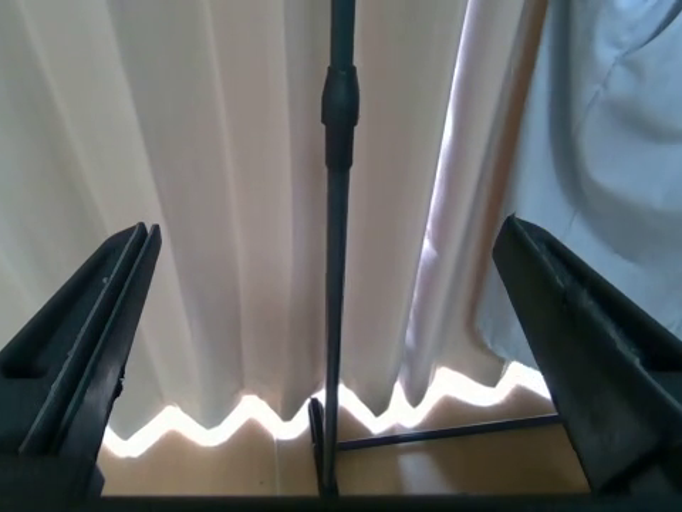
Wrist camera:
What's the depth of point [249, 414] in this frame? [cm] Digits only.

96.0

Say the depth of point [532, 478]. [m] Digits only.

0.939

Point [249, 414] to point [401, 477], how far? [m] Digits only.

0.333

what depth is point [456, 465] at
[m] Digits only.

0.951

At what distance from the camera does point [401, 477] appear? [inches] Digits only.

36.5

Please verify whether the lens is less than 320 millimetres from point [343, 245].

No.

